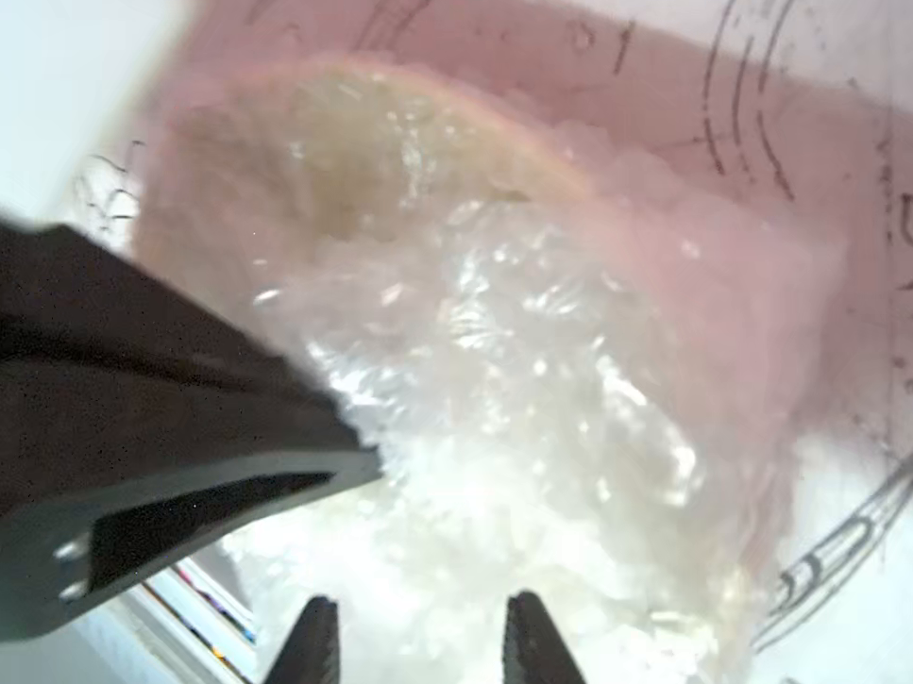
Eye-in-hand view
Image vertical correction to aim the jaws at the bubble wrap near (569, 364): up
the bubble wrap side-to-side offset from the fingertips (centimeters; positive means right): +2.5
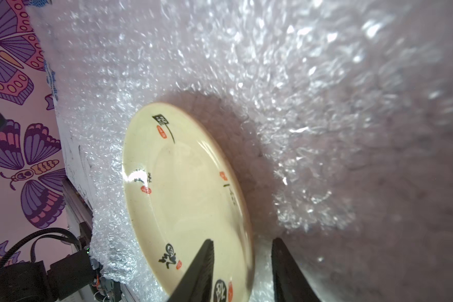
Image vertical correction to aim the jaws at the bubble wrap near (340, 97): up
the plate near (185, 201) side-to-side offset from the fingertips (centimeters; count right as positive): -4.7
